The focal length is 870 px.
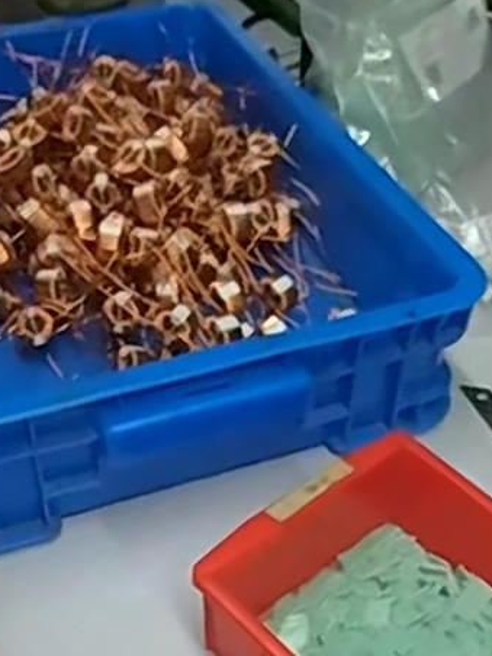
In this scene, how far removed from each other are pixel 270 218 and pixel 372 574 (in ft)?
0.840

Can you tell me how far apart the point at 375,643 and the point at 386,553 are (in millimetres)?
53

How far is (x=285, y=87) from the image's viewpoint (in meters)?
0.625

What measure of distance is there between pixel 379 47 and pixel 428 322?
24.1cm

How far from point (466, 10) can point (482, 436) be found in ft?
1.034

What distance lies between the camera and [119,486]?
0.439 m

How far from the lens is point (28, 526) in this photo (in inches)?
16.88

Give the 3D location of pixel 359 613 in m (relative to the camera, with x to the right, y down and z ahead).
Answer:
(0.053, 0.133, 0.392)

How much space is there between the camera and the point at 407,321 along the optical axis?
0.436m

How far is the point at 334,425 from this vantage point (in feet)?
1.542

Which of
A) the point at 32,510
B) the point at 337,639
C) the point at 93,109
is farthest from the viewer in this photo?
the point at 93,109

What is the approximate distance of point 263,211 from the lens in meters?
0.575

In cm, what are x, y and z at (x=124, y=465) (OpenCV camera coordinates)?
(-6.0, 6.8, 42.2)

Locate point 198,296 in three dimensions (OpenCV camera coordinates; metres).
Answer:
(-0.029, -0.018, 0.531)

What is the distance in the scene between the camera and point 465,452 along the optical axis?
496 millimetres

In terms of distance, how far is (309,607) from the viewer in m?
0.399

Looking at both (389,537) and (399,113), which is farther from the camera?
(399,113)

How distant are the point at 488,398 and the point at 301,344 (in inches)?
6.66

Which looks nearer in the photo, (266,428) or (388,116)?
(266,428)

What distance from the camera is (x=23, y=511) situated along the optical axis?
1.396 feet

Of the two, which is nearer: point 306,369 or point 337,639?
point 337,639

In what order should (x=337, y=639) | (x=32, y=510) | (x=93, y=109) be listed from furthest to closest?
(x=93, y=109), (x=32, y=510), (x=337, y=639)

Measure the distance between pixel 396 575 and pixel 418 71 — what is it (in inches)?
14.31
